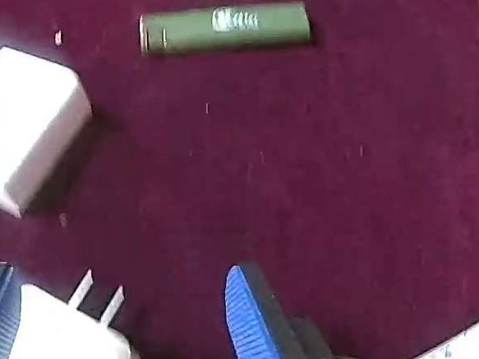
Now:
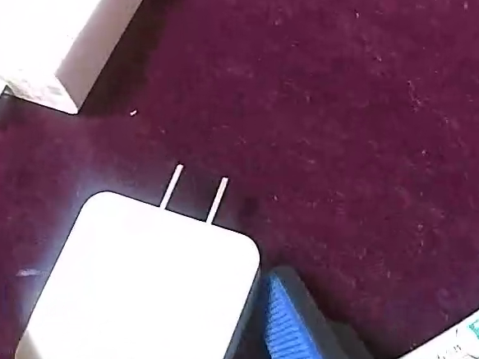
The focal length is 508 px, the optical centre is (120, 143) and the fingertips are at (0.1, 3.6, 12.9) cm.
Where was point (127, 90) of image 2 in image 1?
[62, 203]
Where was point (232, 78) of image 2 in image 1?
[148, 202]
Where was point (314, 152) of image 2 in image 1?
[202, 274]
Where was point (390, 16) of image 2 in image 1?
[296, 155]
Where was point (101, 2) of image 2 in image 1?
[44, 129]
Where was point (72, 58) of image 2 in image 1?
[19, 173]
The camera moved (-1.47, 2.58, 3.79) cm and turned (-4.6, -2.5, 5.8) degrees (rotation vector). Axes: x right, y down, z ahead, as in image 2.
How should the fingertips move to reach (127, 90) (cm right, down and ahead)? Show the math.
In image 1: (62, 203)
Lens distortion: small
Corrected for the turn = (62, 203) rotated by (4.6, 2.5, -5.8) degrees = (89, 166)
Parallax in y = 166 − 90 = 76 px
Pixels from centre = 166 − 143 = 23 px
Depth = (focal length × move down − pixels from centre × move ahead) / parallax = (508 × 2.58 − 23 × 3.79) / 76 = (1310.64 − 87.17) / 76 = 1223.47 / 76 = 16.1 cm
Right of the camera = (x − centre x) × depth / focal length = (127 − 120) × 16.1 / 508 = 0.2 cm
Down from the camera = (y − centre y) × depth / focal length = (90 − 143) × 16.1 / 508 = -1.7 cm
Offset = (right, down, depth) − fingertips = (0.2, -1.7, 16.1) − (0.1, 3.6, 12.9) = (0.1, -5.3, 3.2) cm
Is that point where the fingertips would close? no
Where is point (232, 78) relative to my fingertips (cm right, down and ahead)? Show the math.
In image 1: (148, 202)
Lens distortion: small
Corrected for the turn = (148, 202) rotated by (4.6, 2.5, -5.8) degrees = (174, 157)
Parallax in y = 157 − 78 = 79 px
Pixels from centre = 157 − 143 = 14 px
Depth = (focal length × move down − pixels from centre × move ahead) / parallax = (508 × 2.58 − 14 × 3.79) / 79 = (1310.64 − 53.06) / 79 = 1257.58 / 79 = 15.9 cm
Right of the camera = (x − centre x) × depth / focal length = (232 − 120) × 15.9 / 508 = 3.5 cm
Down from the camera = (y − centre y) × depth / focal length = (78 − 143) × 15.9 / 508 = -2.0 cm
Offset = (right, down, depth) − fingertips = (3.5, -2.0, 15.9) − (0.1, 3.6, 12.9) = (3.4, -5.6, 3.0) cm
Is that point where the fingertips would close? no
